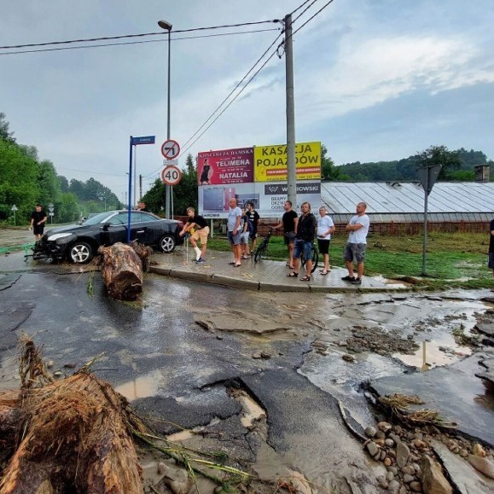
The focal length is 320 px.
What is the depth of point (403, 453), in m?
2.07
